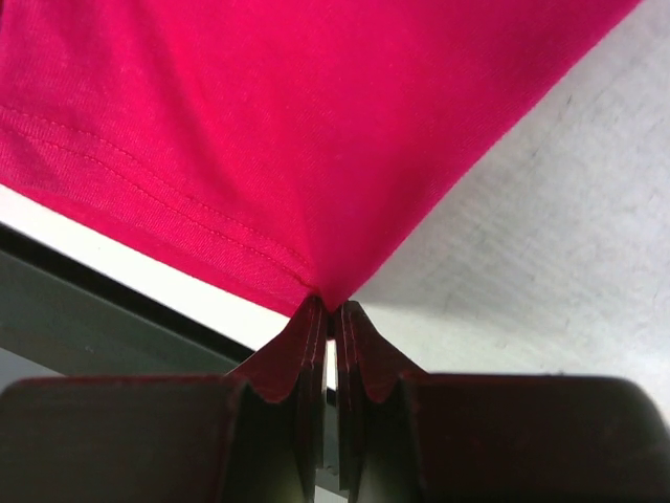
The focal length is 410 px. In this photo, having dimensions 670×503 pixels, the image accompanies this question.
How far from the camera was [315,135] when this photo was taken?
107 millimetres

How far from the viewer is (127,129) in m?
0.120

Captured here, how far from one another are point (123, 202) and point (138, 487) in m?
0.126

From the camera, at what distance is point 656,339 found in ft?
0.429

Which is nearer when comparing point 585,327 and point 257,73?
point 257,73

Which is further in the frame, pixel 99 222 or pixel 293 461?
pixel 99 222

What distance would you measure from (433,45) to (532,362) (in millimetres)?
122

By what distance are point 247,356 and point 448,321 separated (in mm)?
111

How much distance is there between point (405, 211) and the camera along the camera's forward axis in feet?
0.381

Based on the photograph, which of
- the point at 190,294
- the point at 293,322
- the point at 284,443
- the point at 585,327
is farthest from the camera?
the point at 190,294

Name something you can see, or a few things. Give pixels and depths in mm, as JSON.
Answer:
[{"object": "crimson t-shirt", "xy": [262, 126], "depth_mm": 109}]

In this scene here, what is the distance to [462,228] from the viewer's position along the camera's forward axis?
12.1cm

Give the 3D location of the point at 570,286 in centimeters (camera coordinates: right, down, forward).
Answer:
(7.3, 1.1, 12.5)

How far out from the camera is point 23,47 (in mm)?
108

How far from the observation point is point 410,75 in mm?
92

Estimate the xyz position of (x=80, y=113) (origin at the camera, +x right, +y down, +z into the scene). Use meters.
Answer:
(-0.073, -0.040, 0.118)

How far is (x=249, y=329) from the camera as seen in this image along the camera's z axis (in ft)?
0.629
